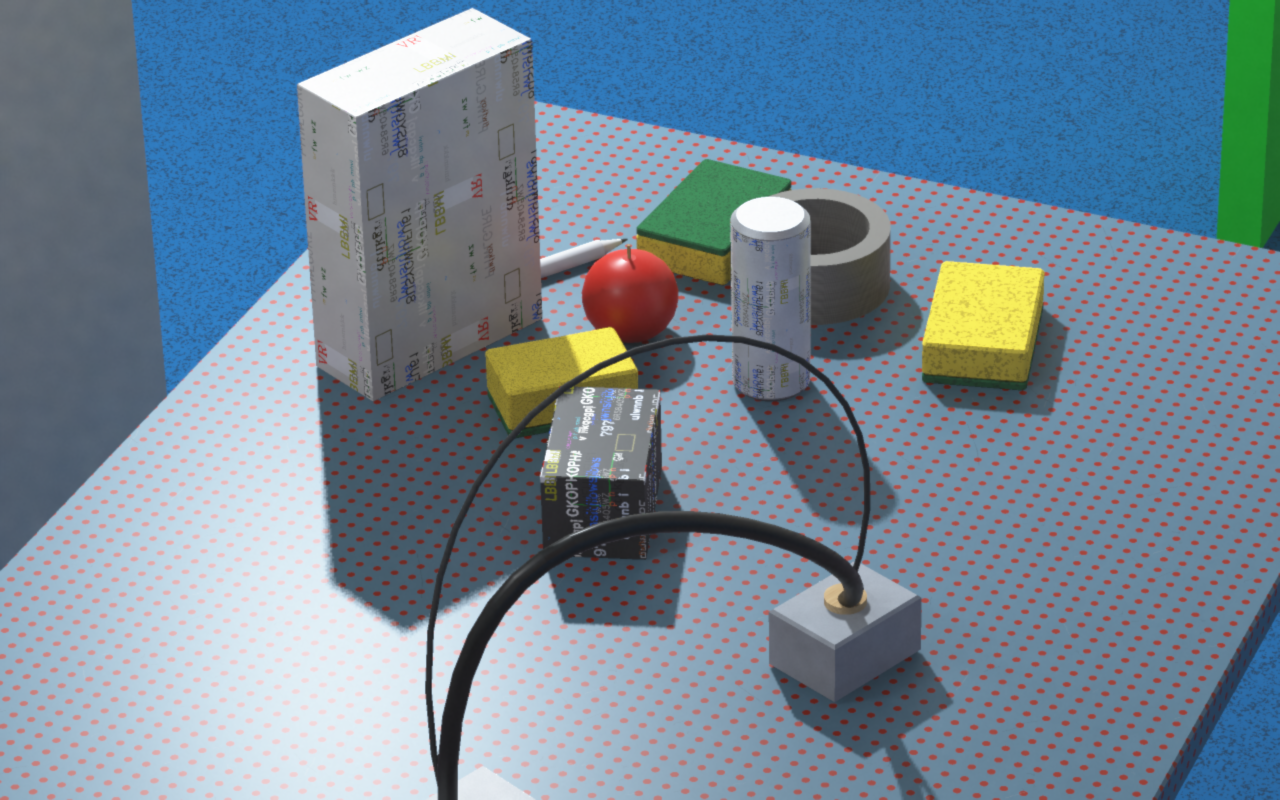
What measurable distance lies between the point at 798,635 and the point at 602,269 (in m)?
0.421

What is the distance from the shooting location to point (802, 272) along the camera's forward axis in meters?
3.116

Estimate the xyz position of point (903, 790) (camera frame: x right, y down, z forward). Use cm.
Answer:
(15.8, 23.4, 280.5)

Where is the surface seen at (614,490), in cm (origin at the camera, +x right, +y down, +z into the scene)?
(-1.6, 5.8, 298.4)

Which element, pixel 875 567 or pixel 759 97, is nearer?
pixel 875 567

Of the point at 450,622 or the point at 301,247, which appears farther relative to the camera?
the point at 301,247

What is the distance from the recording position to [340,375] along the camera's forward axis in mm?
3193

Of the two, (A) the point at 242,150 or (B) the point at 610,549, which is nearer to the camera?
(B) the point at 610,549

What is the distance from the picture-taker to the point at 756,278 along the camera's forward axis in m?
3.109

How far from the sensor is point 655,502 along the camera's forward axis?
306.1cm

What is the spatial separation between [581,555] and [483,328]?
0.865ft

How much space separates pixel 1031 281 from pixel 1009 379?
0.306 ft

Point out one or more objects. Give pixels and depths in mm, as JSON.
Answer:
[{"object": "sponge", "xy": [983, 325], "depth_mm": 3180}]

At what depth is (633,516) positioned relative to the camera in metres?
2.632

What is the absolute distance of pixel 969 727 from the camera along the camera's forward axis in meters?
2.856

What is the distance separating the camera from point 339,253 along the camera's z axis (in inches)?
123.35

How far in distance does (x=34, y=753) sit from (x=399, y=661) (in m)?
0.236

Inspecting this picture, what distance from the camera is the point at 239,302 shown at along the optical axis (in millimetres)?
4608
